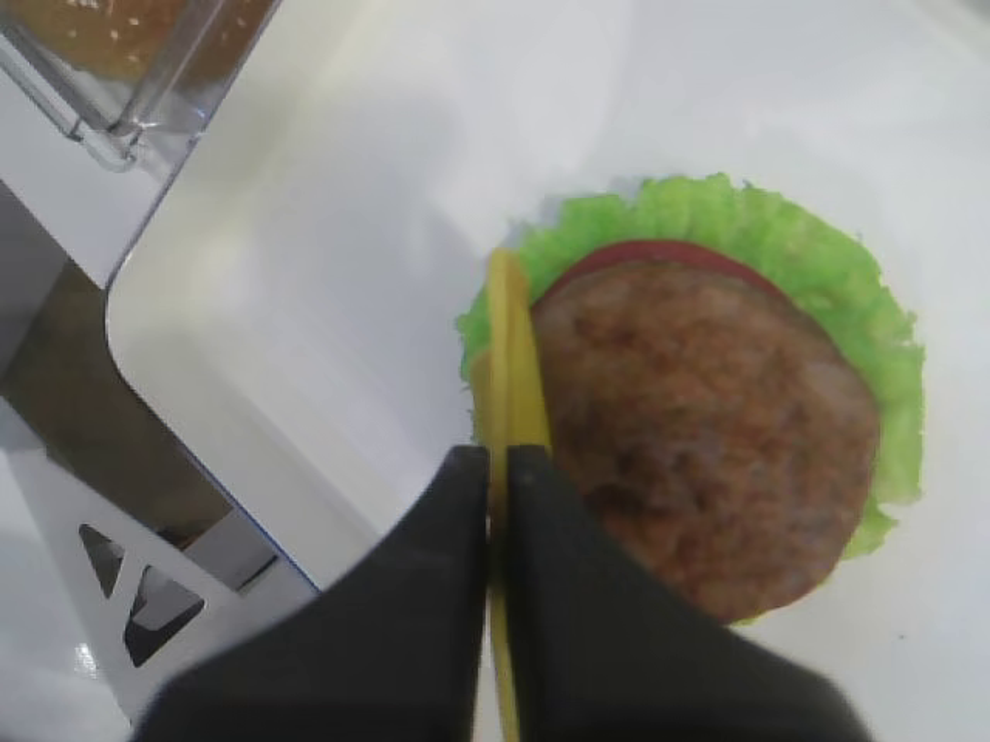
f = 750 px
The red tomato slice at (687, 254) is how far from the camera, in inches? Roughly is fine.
7

